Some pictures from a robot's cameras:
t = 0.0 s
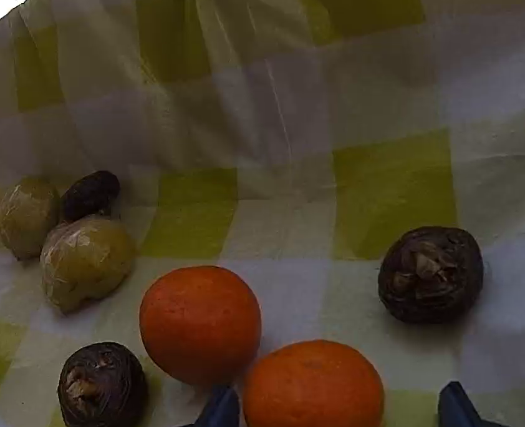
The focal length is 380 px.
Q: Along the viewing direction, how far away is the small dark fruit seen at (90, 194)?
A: Roughly 21.6cm.
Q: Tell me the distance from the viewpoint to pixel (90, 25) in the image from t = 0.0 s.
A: Roughly 19.6cm.
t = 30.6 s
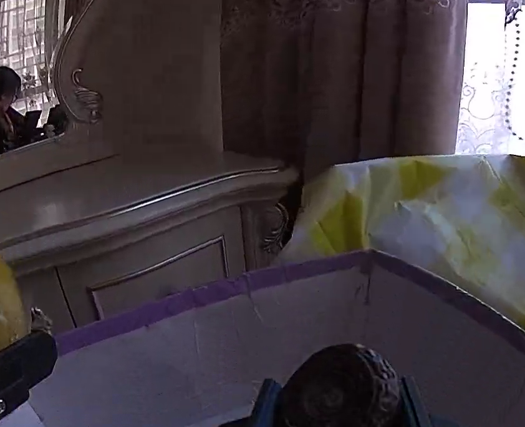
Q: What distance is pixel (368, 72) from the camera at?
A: Roughly 48.3cm.
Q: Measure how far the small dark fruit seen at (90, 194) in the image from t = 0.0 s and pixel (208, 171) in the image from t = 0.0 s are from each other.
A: Roughly 7.3cm.
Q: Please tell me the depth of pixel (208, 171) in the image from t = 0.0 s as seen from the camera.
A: Roughly 22.1cm.
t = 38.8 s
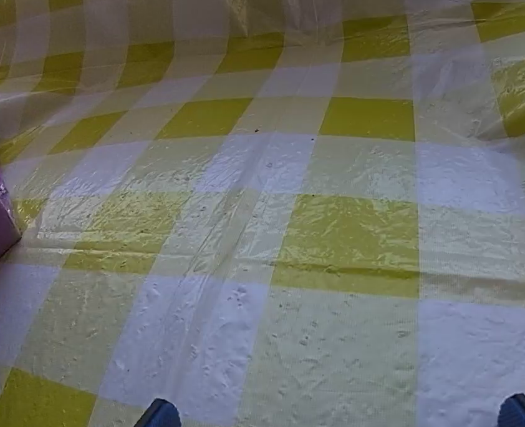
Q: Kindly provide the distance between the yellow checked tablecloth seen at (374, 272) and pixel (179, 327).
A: Roughly 7.8cm.
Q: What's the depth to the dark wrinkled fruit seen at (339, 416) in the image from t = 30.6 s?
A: Roughly 9.1cm.
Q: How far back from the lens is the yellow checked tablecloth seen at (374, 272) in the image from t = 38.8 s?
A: Roughly 14.4cm.
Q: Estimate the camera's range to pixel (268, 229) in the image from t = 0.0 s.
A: Roughly 19.1cm.
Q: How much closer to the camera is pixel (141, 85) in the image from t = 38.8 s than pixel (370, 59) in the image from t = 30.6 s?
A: 11.7cm.
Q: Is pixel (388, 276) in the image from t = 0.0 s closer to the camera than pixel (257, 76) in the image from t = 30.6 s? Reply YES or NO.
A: YES.
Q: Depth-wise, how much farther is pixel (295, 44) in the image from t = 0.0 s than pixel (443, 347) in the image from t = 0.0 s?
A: Roughly 5.9cm.
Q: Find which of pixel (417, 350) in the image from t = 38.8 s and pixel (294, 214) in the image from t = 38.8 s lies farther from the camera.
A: Pixel (294, 214) in the image from t = 38.8 s.
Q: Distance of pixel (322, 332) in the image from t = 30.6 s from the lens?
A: Roughly 30.7cm.
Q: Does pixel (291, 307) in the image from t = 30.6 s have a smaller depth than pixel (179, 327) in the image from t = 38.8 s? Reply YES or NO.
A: NO.
